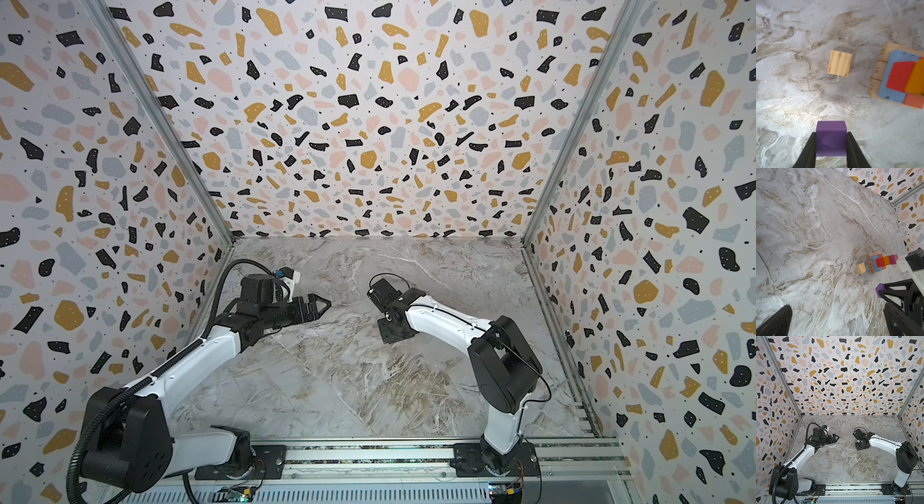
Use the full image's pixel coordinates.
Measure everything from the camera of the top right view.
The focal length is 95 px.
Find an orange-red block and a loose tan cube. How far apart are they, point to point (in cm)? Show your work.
Orange-red block: at (914, 102), depth: about 12.4 cm
Loose tan cube: at (840, 63), depth: about 12.9 cm
Difference in the image plane: about 10.9 cm
Depth difference = 12.9 - 12.4 = 0.5 cm
Total distance = sqrt(difference in the image plane^2 + depth difference^2) = sqrt(10.9^2 + 0.5^2) = 10.9 cm
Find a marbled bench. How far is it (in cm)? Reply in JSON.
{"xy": [757, 87], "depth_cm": 14.5}
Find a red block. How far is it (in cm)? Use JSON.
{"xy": [898, 75], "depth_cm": 10.4}
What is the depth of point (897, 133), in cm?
16.5
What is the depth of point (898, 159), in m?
0.17
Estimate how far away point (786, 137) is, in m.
0.16
